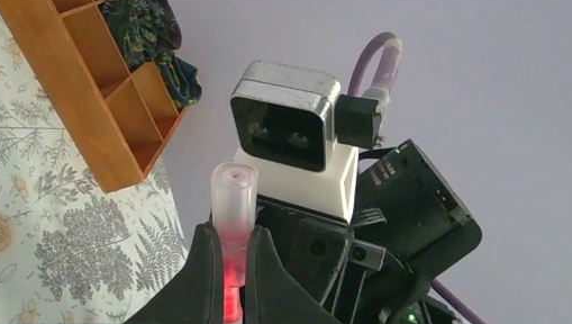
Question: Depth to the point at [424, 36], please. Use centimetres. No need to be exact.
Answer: 69 cm

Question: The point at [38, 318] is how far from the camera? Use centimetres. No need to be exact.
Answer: 35 cm

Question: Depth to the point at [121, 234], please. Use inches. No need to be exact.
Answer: 20 in

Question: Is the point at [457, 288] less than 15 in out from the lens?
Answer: No

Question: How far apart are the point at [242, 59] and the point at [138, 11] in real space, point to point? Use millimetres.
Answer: 204 mm

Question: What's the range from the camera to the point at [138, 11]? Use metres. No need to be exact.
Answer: 0.55 m

